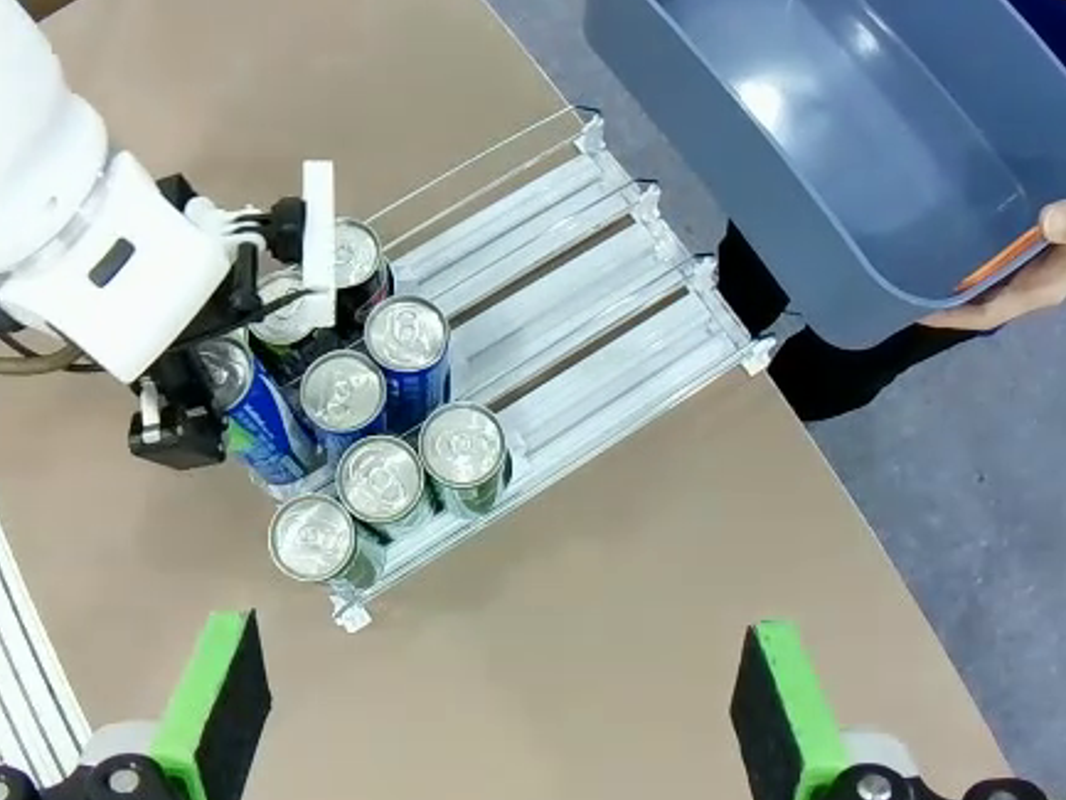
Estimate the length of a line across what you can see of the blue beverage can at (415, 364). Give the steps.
True span ~ 4.3 cm
Edge pixels: (380, 364), (449, 364)
Span in the image = 449 - 380 = 69 px
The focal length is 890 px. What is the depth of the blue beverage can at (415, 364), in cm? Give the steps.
Distance = focal length * true span / span in the image = 890 * 4.3 / 69 = 55.5 cm
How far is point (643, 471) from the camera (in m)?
0.655
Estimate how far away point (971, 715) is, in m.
0.595
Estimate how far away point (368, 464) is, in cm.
51.7
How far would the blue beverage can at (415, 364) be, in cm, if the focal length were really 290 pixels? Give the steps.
Distance = focal length * true span / span in the image = 290 * 4.3 / 69 = 18.1 cm
